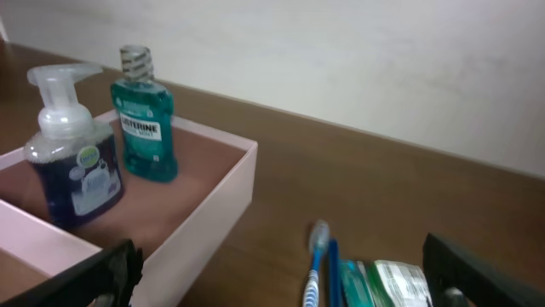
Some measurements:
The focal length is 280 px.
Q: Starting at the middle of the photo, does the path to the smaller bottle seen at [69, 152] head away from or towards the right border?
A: away from
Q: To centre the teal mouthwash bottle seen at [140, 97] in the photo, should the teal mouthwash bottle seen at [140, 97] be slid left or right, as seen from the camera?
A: right
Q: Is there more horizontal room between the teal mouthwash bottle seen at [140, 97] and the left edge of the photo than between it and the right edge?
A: no
